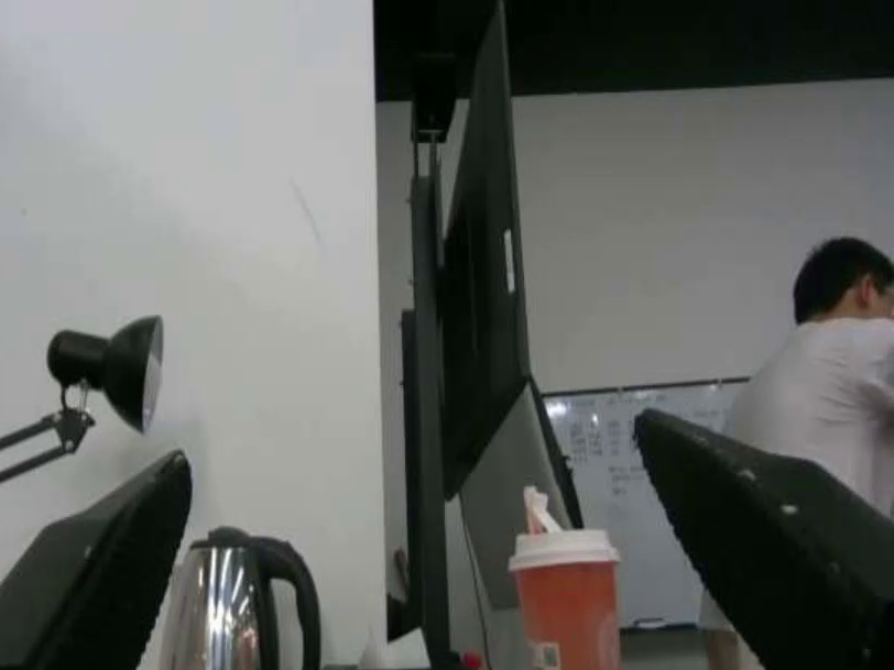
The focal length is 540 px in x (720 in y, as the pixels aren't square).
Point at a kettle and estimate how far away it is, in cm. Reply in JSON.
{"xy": [229, 652], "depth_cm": 64.6}
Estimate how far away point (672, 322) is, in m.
2.88
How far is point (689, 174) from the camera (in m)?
3.08
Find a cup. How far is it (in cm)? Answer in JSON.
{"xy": [570, 646], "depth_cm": 40.7}
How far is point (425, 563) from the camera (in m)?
0.93
